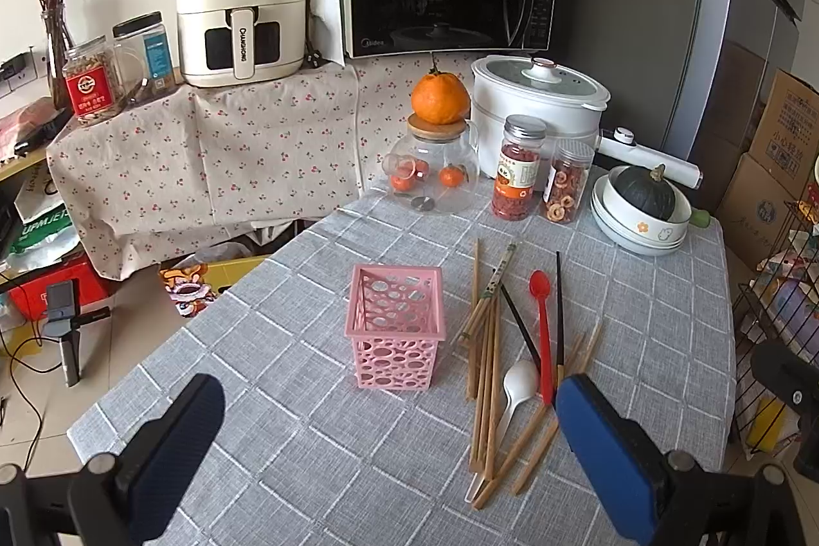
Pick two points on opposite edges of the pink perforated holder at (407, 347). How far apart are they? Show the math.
Real span: about 11.4 cm
Edge pixels: (392, 388), (398, 265)
Apparent span = sqrt((398 - 392)^2 + (388 - 265)^2) = 123 px
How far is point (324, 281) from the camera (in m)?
0.469
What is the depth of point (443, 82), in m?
0.467
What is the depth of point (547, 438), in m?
0.319
